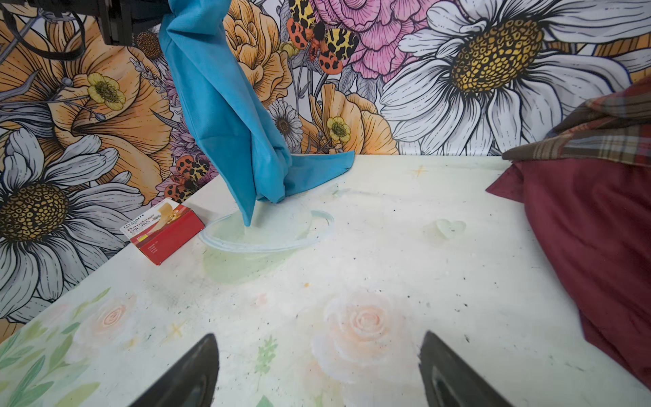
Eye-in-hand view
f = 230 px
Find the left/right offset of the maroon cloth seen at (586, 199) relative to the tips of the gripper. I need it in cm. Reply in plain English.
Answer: The off-center distance of the maroon cloth seen at (586, 199) from the gripper centerline is 26.0 cm to the right.
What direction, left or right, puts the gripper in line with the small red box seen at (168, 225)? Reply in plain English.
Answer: The small red box seen at (168, 225) lies to the gripper's left.
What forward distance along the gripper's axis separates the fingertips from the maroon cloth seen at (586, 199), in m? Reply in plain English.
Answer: Ignoring sideways offset, the maroon cloth seen at (586, 199) is ahead of the fingertips along the tool axis by 0.138 m.
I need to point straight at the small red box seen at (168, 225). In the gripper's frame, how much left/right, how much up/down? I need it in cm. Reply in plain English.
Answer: To line the gripper up with the small red box seen at (168, 225) in its own frame, it should move 27.1 cm to the left and 11.5 cm down.
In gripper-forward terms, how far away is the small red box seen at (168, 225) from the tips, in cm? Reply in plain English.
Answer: Along the gripper's pointing direction, the small red box seen at (168, 225) lies ahead of the fingertips by 30.5 cm.
